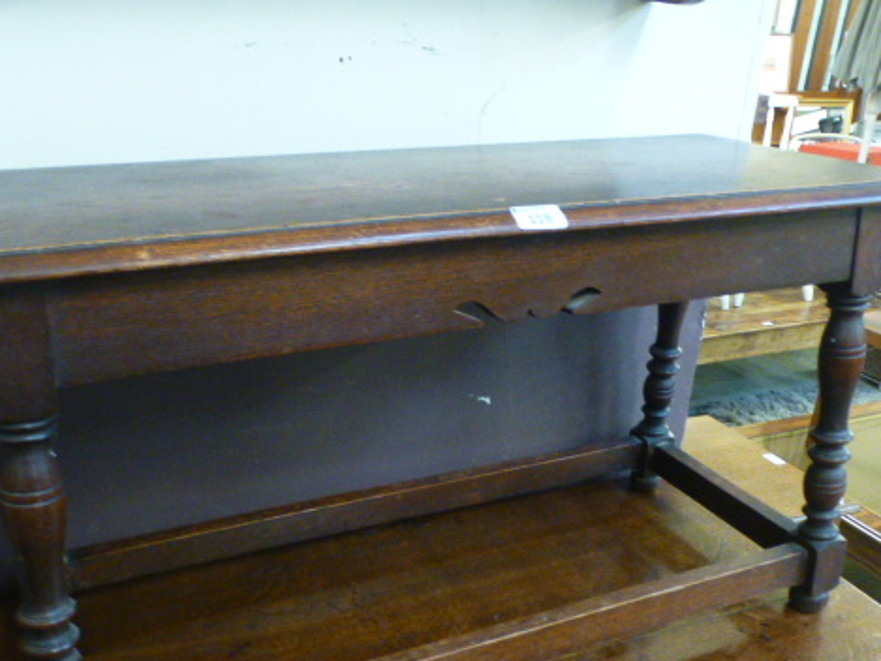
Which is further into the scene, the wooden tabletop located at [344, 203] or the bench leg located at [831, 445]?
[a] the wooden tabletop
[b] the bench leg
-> [b] the bench leg
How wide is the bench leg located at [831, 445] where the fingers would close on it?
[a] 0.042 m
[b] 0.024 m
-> [a] 0.042 m
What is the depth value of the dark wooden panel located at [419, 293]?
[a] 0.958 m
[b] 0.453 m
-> [a] 0.958 m
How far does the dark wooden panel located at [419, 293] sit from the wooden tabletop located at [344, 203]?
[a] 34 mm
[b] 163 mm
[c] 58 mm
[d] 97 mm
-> [d] 97 mm
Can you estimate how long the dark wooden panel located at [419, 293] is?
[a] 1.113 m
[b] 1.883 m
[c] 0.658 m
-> [c] 0.658 m
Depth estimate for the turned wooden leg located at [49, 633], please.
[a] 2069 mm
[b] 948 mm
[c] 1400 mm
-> [b] 948 mm
